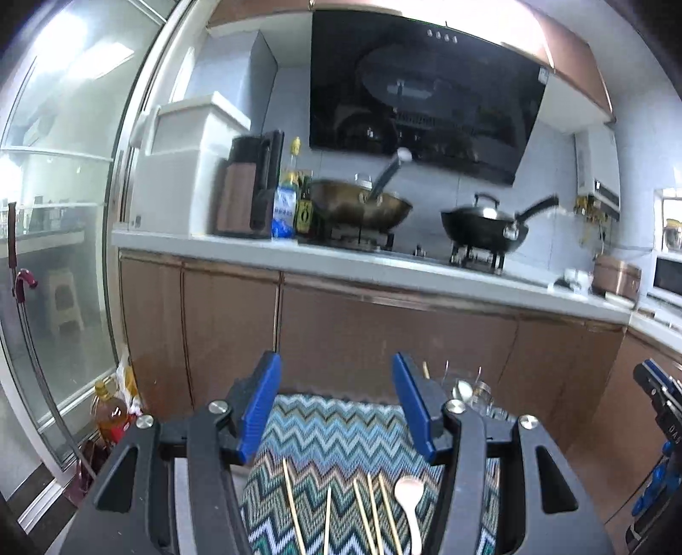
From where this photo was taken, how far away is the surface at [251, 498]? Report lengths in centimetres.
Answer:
It's roughly 28.4 cm from the lens.
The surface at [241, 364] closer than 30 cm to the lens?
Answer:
no
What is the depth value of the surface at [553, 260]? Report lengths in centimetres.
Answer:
Somewhere near 101.2 cm.
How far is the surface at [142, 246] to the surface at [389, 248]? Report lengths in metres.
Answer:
Close to 0.734 m.
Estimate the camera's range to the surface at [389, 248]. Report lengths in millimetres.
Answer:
820 mm, roughly.
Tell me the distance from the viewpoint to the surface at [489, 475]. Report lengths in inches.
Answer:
That's 13.6 in.
